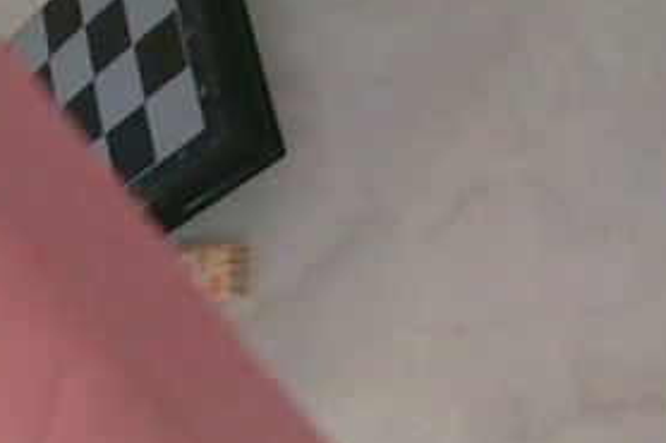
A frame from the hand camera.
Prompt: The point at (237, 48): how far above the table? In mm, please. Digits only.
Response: 17

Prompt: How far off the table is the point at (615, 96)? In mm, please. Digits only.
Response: 0

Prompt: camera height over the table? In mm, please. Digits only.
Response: 373

